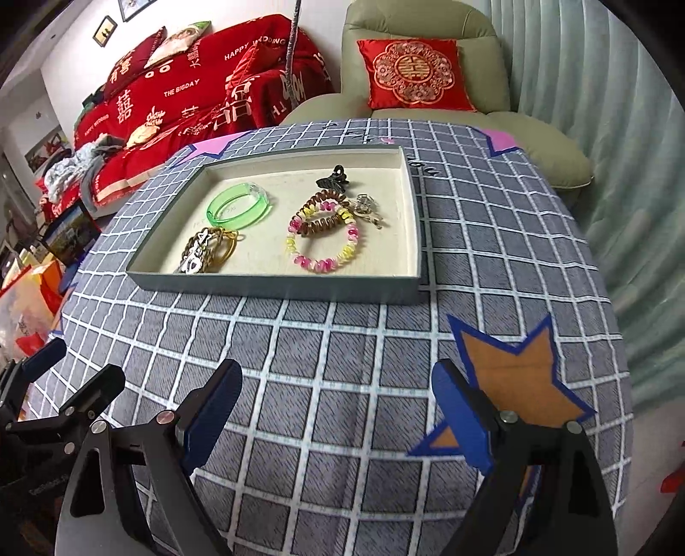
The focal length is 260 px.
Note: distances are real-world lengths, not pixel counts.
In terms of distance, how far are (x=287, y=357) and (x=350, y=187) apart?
0.661ft

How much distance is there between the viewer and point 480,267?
20.9 centimetres

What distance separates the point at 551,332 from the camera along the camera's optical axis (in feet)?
0.541

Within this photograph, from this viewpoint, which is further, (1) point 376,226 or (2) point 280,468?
(1) point 376,226

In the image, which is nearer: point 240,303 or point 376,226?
point 240,303

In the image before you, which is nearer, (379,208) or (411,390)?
(411,390)

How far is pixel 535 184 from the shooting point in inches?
10.81

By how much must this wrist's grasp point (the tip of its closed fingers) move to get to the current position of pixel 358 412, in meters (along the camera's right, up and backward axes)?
(0.014, -0.041, -0.028)

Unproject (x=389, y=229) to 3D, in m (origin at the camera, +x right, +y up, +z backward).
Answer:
(0.052, 0.060, -0.242)

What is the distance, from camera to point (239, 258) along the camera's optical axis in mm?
243

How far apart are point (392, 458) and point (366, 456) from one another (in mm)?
16

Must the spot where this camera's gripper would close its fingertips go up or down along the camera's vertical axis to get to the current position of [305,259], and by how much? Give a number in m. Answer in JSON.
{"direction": "up", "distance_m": 0.064}

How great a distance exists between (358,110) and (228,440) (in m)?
0.911

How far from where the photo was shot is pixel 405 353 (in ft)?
0.575

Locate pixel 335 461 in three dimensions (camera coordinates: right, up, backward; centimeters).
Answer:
(0.0, -10.5, -14.0)

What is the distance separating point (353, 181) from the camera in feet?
0.964

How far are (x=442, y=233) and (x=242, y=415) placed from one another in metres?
0.233

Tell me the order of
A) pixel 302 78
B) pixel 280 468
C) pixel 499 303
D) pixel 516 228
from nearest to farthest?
pixel 280 468, pixel 499 303, pixel 516 228, pixel 302 78

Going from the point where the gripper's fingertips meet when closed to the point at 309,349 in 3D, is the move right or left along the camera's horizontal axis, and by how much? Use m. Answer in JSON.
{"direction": "left", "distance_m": 0.020}

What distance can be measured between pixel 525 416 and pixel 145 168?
1.542 m

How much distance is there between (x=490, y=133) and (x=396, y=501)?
0.574m

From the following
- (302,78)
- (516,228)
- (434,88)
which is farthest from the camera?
(302,78)

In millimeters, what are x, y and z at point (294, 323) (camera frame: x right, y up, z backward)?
(-30, -23, -196)

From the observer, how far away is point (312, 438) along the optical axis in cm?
15.0

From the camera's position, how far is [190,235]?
27.9cm

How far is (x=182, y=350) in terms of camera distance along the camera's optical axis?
195mm

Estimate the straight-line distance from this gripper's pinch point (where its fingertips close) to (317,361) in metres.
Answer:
0.054
